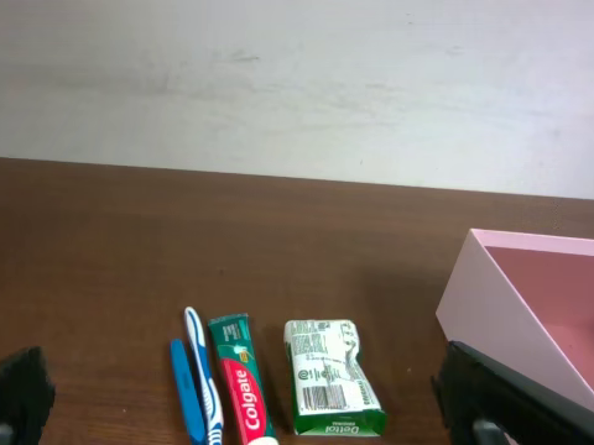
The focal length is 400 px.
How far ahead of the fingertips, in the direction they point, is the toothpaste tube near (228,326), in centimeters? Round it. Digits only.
19
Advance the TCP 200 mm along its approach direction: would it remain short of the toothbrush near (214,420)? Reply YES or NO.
NO
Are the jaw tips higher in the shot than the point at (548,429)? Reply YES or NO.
YES
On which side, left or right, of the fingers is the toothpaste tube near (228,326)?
left
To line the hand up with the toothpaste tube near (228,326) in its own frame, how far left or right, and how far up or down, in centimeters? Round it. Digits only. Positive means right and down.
[-2, 15]
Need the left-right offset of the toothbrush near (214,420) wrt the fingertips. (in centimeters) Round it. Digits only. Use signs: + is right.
-2
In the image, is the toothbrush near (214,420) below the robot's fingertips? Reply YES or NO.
YES
